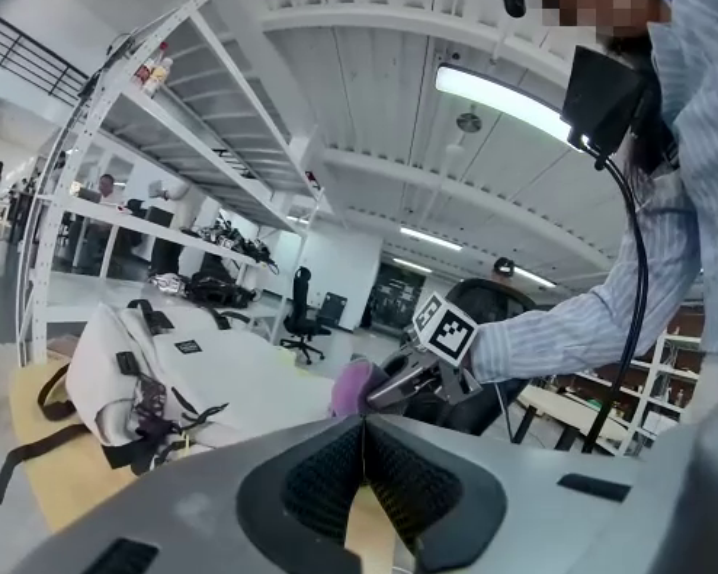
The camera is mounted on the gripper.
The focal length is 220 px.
Q1. Could you check which is nearer to the camera, the spot at (x=554, y=401) or the spot at (x=268, y=164)?
A1. The spot at (x=554, y=401).

Q2. What's the camera's distance to the spot at (x=385, y=502)? In centimetres, please. Spell it out.
A2. Eight centimetres.

Q3. How far away does the spot at (x=541, y=239) sit from the point where this was shot? In centimetres, please. Spell it out.
A3. Three hundred three centimetres.

Q4. Is the spot at (x=423, y=262) or the spot at (x=249, y=359) the nearer one?
A4. The spot at (x=249, y=359).

Q5. What depth would a depth sensor at the camera report for the spot at (x=266, y=372)? In centimetres, please. Spell it out.
A5. Thirty-seven centimetres.

